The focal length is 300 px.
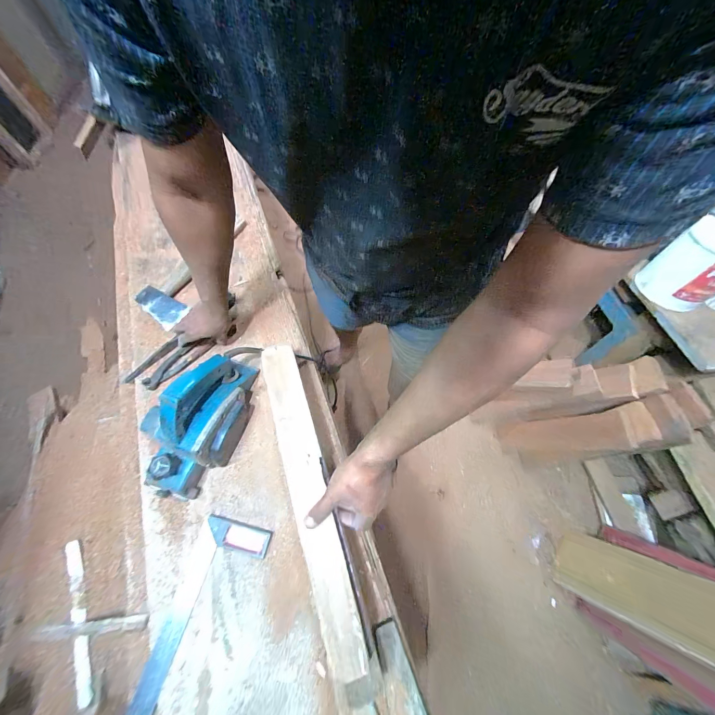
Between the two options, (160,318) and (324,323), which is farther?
(324,323)

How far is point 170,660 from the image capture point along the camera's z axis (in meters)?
0.47

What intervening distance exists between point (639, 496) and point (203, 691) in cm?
137.6

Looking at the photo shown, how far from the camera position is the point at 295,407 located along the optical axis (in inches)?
19.81

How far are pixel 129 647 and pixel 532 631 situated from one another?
111.5 cm

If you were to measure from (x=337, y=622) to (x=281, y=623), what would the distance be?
167 mm

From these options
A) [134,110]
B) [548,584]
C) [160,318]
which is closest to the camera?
[134,110]

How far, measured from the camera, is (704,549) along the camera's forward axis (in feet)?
2.82

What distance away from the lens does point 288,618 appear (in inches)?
19.25

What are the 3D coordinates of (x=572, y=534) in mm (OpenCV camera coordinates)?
(749, 618, 1063)

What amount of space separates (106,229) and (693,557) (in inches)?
125.19

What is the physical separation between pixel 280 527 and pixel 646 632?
43.94 inches

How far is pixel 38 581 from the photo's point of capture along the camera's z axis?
56.3 cm

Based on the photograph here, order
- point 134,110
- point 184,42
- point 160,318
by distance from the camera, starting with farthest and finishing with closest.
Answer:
point 160,318, point 134,110, point 184,42

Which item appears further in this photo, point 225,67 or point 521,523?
point 521,523

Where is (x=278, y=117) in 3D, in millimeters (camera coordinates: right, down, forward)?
(-59, -179, 227)

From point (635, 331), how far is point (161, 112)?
1.32 metres

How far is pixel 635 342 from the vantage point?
1.00 metres

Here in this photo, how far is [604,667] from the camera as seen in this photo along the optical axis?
35.74 inches

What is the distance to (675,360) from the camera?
3.130ft

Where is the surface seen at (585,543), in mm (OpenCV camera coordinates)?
(778, 636, 1041)

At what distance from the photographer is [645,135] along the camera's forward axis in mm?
153
